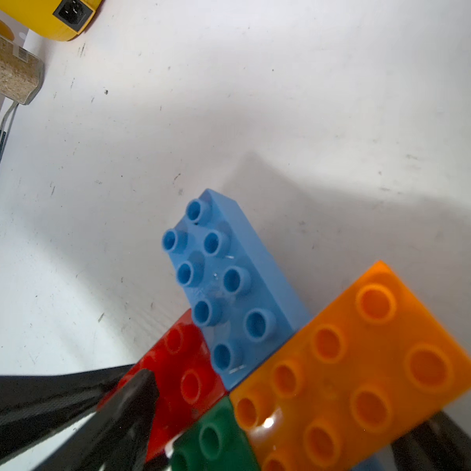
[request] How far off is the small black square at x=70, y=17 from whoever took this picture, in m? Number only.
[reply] 0.283
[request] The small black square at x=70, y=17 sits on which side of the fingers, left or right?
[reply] left
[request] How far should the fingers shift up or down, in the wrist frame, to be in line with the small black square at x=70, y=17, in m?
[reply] 0.154 up
